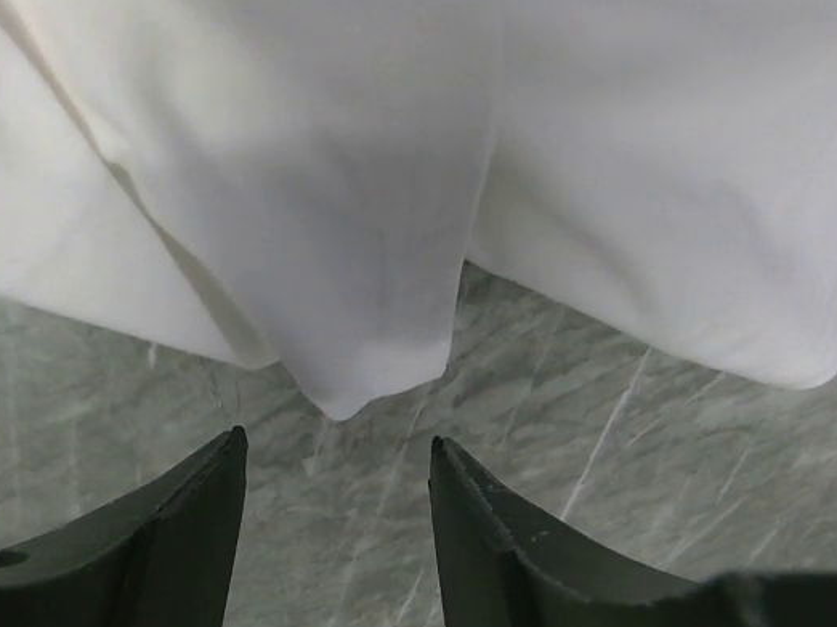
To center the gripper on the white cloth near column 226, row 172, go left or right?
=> left
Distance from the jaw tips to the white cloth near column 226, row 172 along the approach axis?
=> about 36 millimeters
